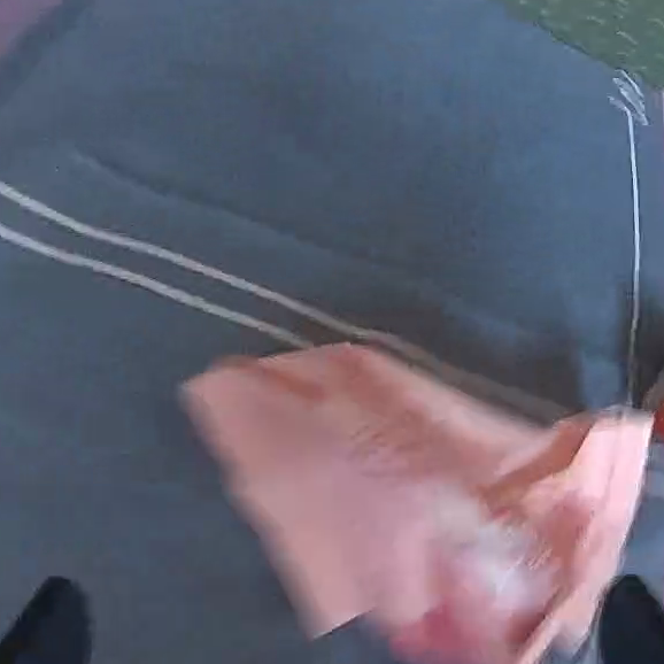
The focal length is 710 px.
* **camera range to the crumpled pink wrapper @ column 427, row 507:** 0.18 m
